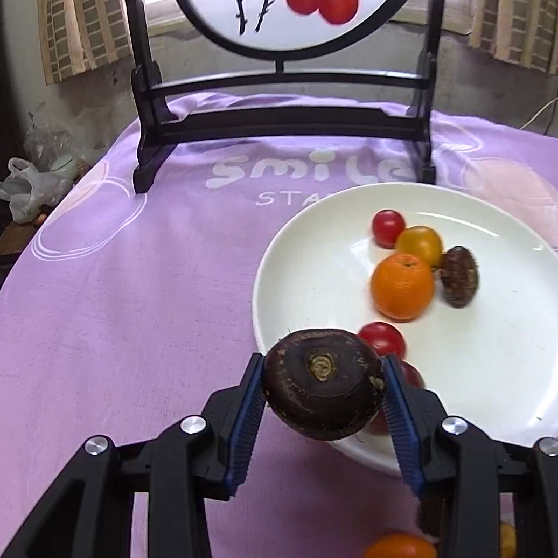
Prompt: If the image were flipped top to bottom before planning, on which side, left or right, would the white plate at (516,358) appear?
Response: Right.

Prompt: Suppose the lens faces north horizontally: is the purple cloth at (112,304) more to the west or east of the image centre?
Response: West.

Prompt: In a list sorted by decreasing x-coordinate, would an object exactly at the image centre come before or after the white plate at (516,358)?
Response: After.

